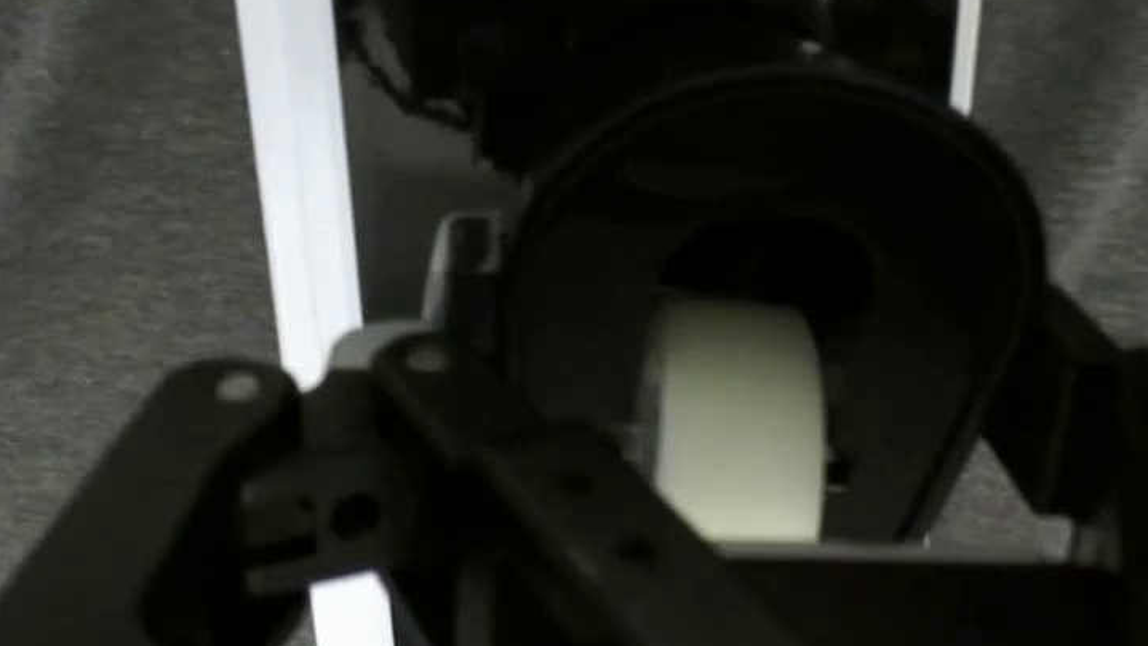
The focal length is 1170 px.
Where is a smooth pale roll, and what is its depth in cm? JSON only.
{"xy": [731, 370], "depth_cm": 14.8}
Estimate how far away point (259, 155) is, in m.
0.218
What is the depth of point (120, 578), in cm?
8.9
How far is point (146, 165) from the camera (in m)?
0.228
